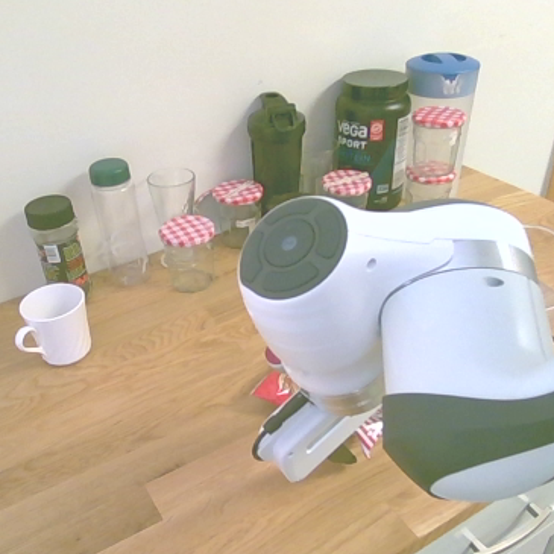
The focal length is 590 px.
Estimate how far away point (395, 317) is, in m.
0.35
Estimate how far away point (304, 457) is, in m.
0.50
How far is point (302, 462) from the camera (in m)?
0.51
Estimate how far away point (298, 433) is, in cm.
47.4
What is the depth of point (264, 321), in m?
0.35
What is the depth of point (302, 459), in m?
0.50
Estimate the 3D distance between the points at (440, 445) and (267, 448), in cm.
20.5
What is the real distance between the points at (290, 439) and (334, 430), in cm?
4.9
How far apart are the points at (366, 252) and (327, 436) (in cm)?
21.9
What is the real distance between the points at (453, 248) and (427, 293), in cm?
3.0
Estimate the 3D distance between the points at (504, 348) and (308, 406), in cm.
19.9
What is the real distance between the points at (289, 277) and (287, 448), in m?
0.19
